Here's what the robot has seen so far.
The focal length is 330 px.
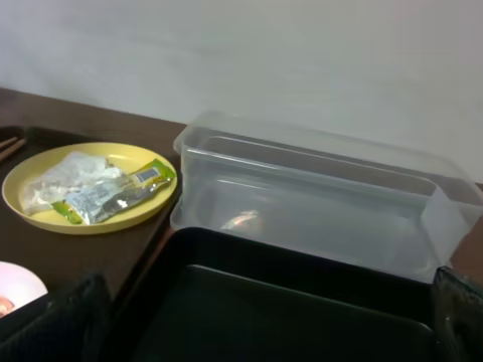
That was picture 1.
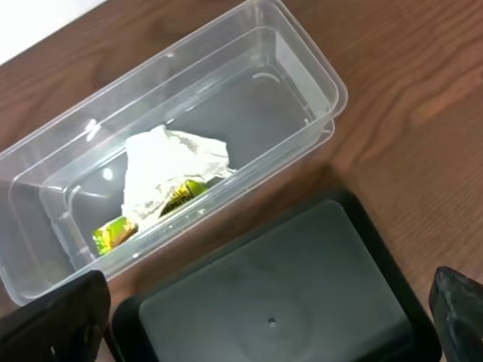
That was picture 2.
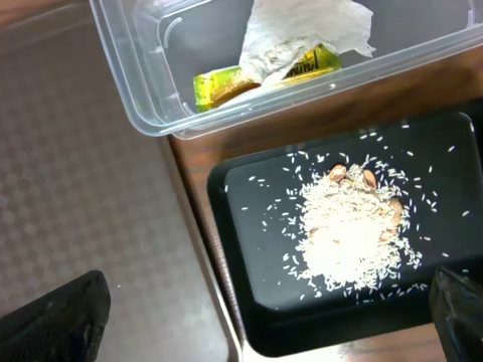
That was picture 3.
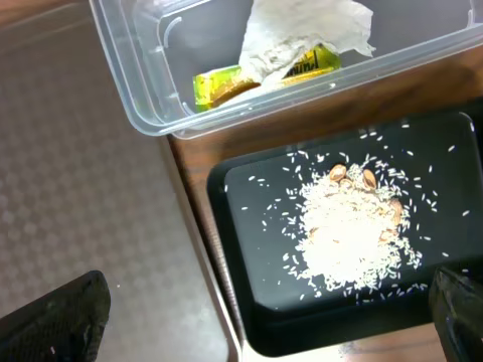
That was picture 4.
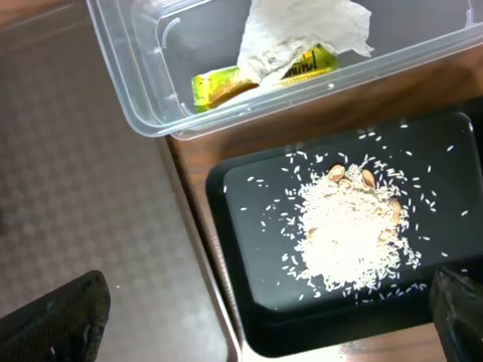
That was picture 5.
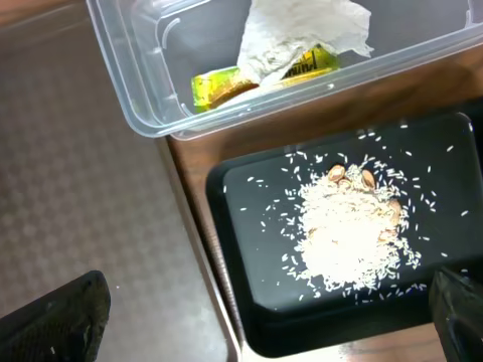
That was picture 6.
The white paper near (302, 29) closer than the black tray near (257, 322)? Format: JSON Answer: {"estimate": true}
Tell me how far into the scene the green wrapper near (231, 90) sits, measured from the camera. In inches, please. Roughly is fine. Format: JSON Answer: {"estimate_in": 12}
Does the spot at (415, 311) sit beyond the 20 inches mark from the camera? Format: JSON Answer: {"estimate": false}
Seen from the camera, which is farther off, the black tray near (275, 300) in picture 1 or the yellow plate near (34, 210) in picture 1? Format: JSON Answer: {"estimate": "yellow plate"}
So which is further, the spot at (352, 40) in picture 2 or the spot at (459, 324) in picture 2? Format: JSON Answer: {"estimate": "spot at (352, 40) in picture 2"}
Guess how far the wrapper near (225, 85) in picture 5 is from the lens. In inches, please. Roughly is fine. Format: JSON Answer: {"estimate_in": 12}
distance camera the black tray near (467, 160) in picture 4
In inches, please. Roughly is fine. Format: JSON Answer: {"estimate_in": 12}
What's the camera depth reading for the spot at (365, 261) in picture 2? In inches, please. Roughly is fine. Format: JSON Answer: {"estimate_in": 13}
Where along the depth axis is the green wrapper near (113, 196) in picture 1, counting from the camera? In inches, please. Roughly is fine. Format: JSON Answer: {"estimate_in": 14}
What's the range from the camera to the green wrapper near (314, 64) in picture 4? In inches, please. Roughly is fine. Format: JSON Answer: {"estimate_in": 11}
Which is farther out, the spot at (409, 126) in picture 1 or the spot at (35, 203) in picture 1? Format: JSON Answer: {"estimate": "spot at (409, 126) in picture 1"}
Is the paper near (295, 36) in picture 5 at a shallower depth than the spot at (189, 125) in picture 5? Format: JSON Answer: {"estimate": false}
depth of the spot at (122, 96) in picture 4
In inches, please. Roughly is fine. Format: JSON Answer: {"estimate_in": 9}
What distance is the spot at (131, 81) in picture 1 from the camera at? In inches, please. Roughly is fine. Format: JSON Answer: {"estimate_in": 24}
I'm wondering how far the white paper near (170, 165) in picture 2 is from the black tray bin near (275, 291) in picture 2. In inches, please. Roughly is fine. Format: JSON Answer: {"estimate_in": 7}
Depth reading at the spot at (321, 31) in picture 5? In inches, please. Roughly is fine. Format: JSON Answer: {"estimate_in": 11}
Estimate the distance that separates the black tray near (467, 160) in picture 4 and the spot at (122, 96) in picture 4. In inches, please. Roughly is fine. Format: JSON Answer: {"estimate_in": 12}
